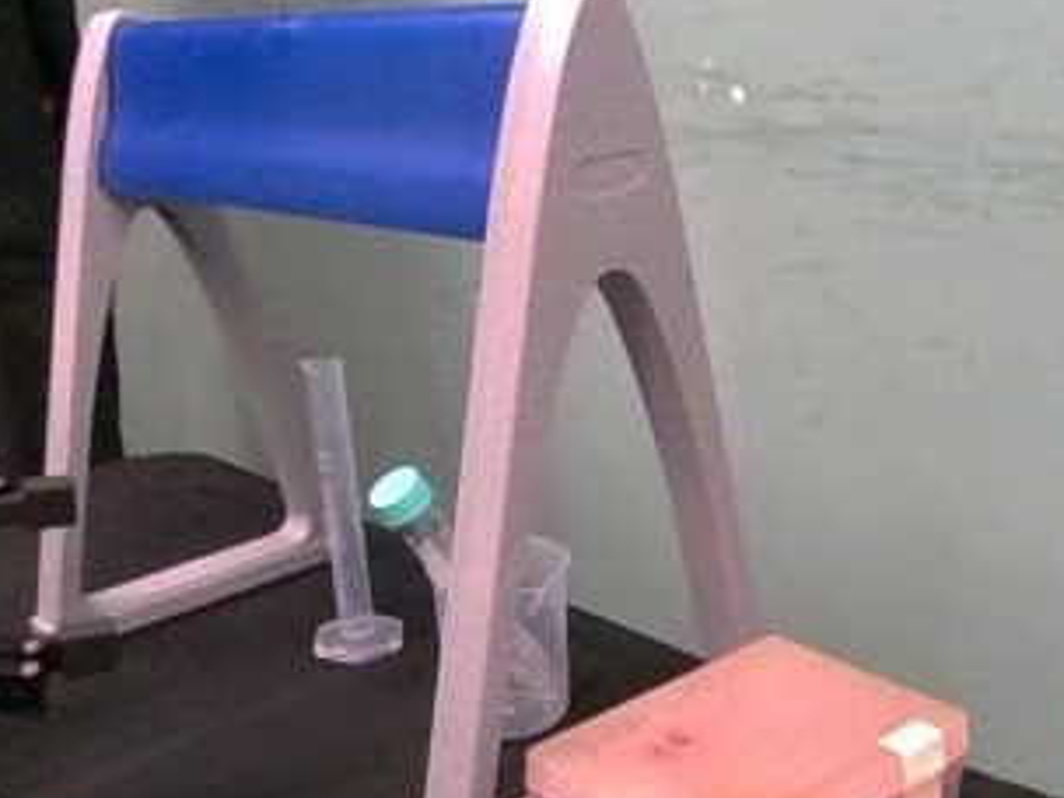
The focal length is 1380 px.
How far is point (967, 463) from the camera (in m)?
0.765
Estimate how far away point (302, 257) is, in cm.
120.3
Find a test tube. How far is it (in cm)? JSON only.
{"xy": [355, 638], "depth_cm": 62.4}
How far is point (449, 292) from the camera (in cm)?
105.7
